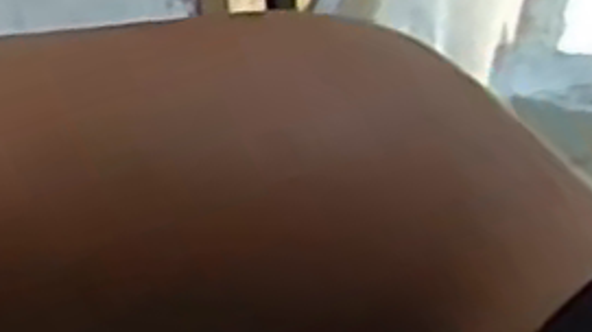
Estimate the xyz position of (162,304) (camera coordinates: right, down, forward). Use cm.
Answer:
(-2.7, 2.9, 28.0)

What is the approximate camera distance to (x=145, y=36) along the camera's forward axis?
0.923 ft

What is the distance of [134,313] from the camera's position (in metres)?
0.280

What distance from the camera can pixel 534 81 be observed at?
168.2 centimetres

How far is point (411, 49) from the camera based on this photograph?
311mm

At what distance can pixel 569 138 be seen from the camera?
1507 millimetres

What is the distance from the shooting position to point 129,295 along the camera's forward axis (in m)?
0.278

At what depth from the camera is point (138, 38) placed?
280 millimetres

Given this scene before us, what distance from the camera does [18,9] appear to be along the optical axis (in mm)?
589

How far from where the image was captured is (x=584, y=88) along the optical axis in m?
1.692
